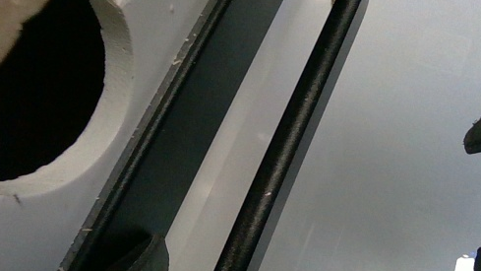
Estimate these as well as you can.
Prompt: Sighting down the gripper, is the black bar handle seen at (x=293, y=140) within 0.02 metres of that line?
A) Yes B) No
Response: B

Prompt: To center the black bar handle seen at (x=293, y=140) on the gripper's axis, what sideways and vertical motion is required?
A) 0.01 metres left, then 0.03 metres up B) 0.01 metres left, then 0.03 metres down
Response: A

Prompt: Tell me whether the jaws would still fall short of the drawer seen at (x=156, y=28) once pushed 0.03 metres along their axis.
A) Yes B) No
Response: B

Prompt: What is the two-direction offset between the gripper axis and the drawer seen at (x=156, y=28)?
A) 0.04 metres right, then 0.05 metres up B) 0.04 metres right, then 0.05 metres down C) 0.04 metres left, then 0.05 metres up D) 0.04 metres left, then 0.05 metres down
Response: C

